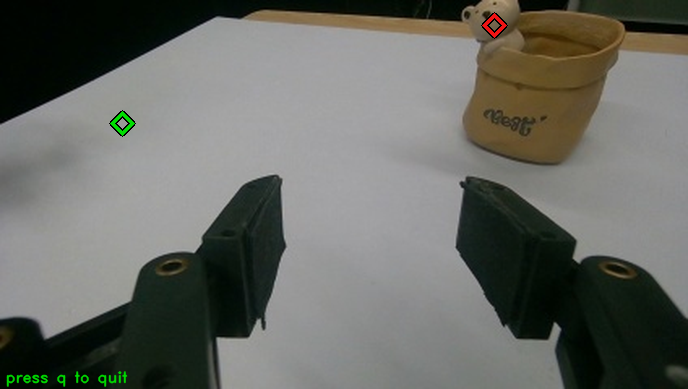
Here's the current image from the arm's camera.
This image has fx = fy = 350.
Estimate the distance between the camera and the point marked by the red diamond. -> Around 0.203 m.
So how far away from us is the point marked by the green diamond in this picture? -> Around 0.403 m.
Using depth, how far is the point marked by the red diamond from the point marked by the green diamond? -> Around 0.396 m.
